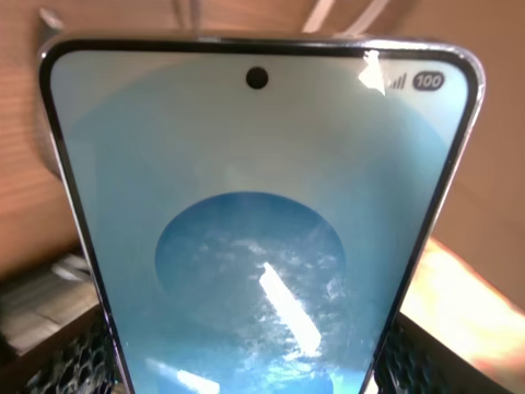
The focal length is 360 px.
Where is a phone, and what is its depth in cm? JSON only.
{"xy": [258, 153], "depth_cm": 6.3}
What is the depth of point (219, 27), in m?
0.325
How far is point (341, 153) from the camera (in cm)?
6.2
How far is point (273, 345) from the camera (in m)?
0.089
